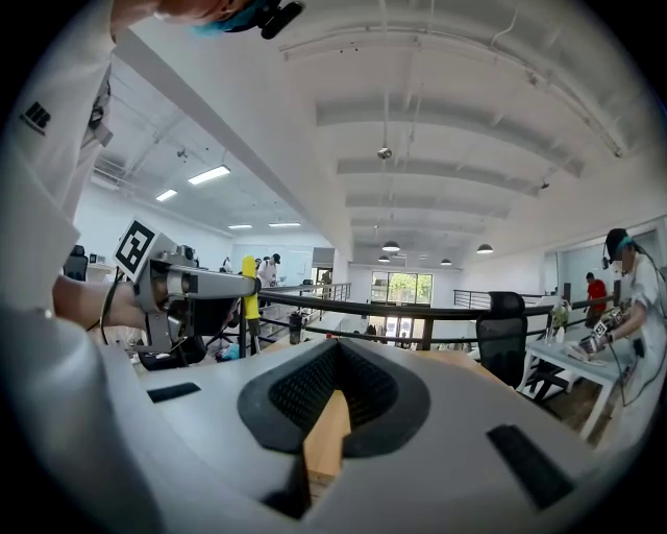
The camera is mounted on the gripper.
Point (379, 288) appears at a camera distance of 7.5 meters.
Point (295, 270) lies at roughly 6.0 meters from the camera.
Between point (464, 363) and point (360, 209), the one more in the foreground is point (464, 363).
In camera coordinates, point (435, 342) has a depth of 1.0 meters.
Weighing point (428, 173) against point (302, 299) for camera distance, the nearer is point (302, 299).
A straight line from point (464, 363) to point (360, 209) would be 5.2 meters long.
